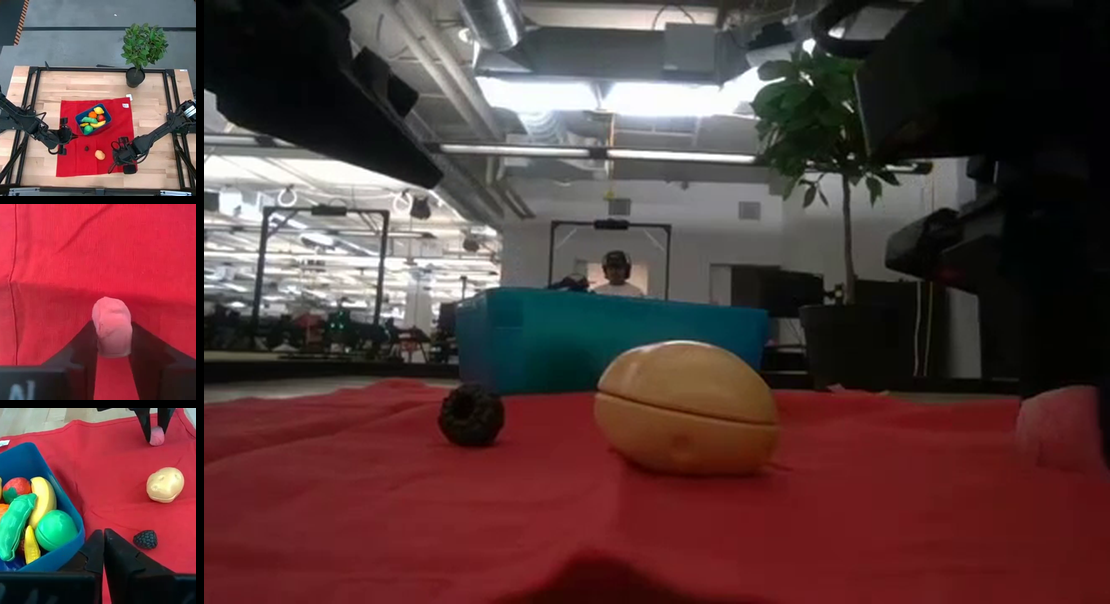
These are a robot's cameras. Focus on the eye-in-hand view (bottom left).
What's the distance to the dark berry at pixel 145,538 from the camera position?
About 20.7 centimetres.
Looking at the gripper, is the dark berry at pixel 145,538 off to its left or its right?
Right.
